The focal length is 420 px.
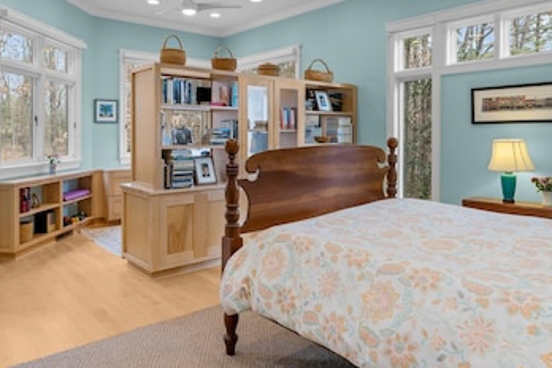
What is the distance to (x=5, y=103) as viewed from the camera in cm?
433

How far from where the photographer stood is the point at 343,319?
1.75 m

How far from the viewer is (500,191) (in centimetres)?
402

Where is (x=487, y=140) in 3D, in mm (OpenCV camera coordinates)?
(1972, -430, 4056)

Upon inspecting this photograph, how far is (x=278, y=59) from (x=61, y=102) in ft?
9.87

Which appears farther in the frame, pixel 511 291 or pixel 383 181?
pixel 383 181

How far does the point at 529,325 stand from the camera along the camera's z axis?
1.30 meters

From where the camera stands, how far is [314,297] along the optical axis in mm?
1867

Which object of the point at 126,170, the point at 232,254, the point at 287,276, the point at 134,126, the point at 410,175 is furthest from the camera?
the point at 126,170

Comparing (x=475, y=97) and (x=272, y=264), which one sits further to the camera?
(x=475, y=97)

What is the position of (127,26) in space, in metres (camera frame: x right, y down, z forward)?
(-2.18, -2.32, 5.88)

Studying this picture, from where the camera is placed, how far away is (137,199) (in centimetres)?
390

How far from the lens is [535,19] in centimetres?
379

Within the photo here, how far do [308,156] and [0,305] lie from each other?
8.11 ft

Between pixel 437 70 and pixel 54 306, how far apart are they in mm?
4026

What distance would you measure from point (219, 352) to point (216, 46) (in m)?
5.56

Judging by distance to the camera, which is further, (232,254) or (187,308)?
(187,308)

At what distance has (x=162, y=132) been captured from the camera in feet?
12.5

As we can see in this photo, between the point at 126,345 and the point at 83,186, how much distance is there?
3596 millimetres

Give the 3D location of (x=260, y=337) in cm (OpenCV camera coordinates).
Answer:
(-10, 93, 275)

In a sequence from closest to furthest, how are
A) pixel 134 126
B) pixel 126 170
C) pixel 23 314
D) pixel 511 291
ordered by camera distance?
pixel 511 291 → pixel 23 314 → pixel 134 126 → pixel 126 170

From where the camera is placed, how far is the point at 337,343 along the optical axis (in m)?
1.77

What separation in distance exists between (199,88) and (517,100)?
2910mm
